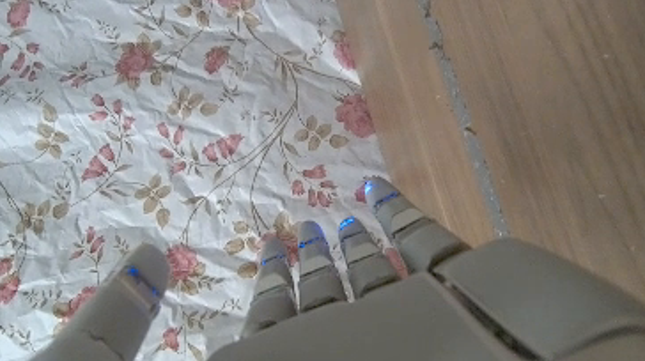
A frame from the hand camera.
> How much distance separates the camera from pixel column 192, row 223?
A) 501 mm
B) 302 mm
A
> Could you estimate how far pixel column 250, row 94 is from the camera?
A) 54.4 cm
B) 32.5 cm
A
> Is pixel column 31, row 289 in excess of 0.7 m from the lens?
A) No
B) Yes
A
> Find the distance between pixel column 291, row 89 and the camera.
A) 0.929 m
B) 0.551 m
B
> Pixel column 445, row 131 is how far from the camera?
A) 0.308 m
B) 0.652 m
A
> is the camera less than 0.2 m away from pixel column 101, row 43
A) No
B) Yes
A
